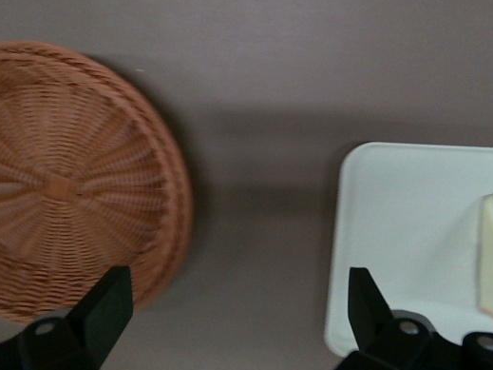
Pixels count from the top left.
[request] Approach-axis distance from fingertips to the tray at pixel (x=401, y=224), please.
a) 0.24m b) 0.38m
[reply] a
[request] Would you need to slide right to line up with the tray at pixel (x=401, y=224)?
a) Yes b) No
[reply] a
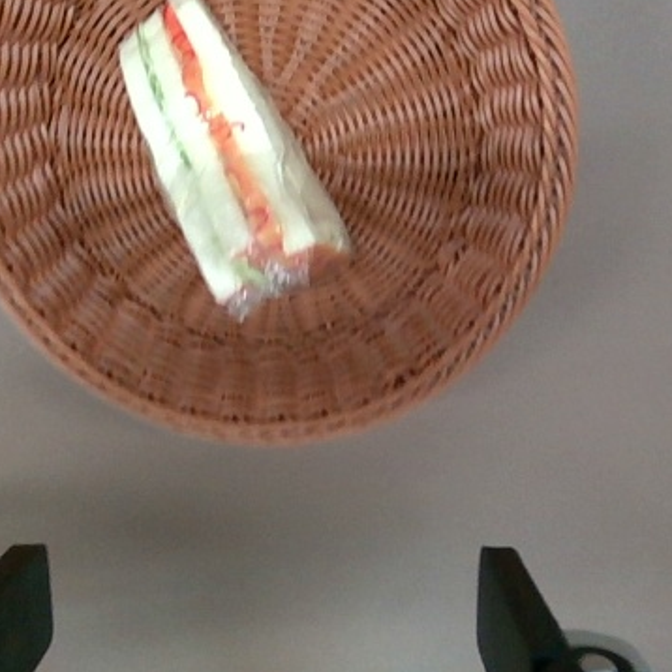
[request] Approach-axis distance from fingertips to the round reddish-brown wicker basket at pixel (x=451, y=295), please.
a) 0.49m b) 0.23m
[reply] b
[request] Would you need to slide right to line up with the round reddish-brown wicker basket at pixel (x=451, y=295)?
a) No b) Yes
[reply] b
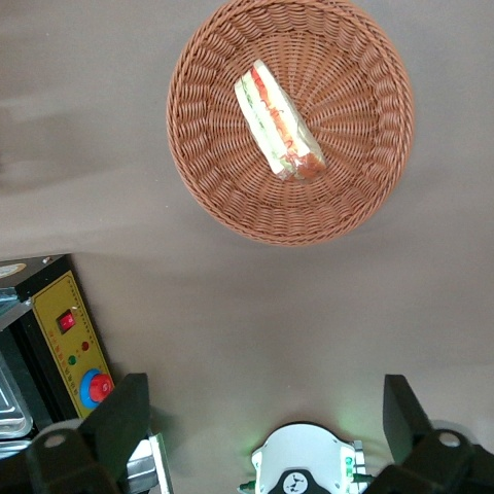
[request] Approach-axis distance from fingertips to the sandwich at pixel (x=276, y=121), please.
a) 0.09m b) 0.29m c) 0.16m d) 0.53m
[reply] b
[request] Would you need to slide right to line up with the round reddish-brown wicker basket at pixel (x=215, y=186)?
a) No b) Yes
[reply] a
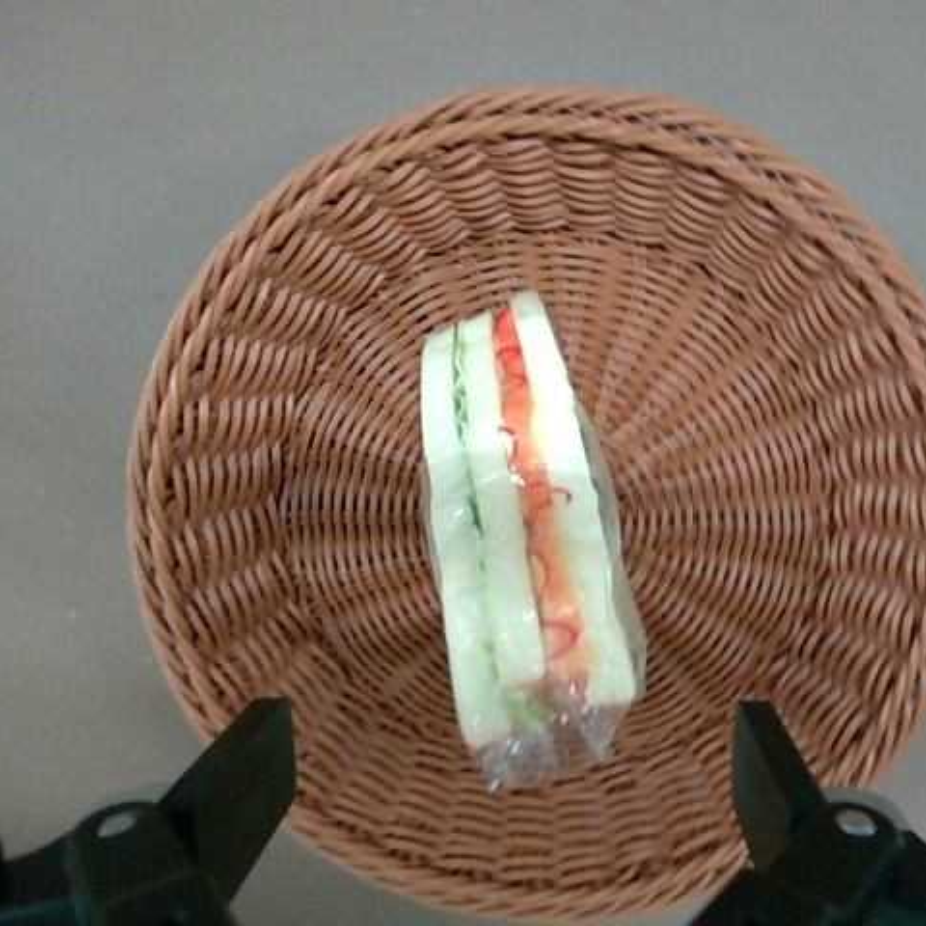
[request] Approach-axis distance from fingertips to the basket at pixel (x=782, y=386), please.
a) 0.14m b) 0.10m c) 0.20m d) 0.27m
[reply] a
[request] Would you need to slide right to line up with the basket at pixel (x=782, y=386)?
a) Yes b) No
[reply] a
